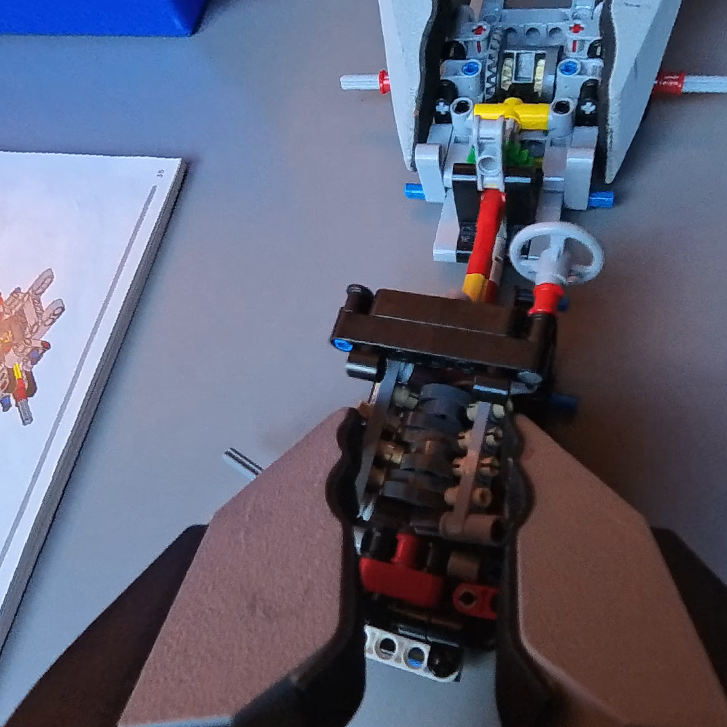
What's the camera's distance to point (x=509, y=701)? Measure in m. 0.068
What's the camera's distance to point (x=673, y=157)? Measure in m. 0.191
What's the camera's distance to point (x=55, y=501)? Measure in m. 0.206
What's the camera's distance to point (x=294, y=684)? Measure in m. 0.063
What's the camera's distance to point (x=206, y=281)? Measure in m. 0.230
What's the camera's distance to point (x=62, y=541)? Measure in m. 0.199
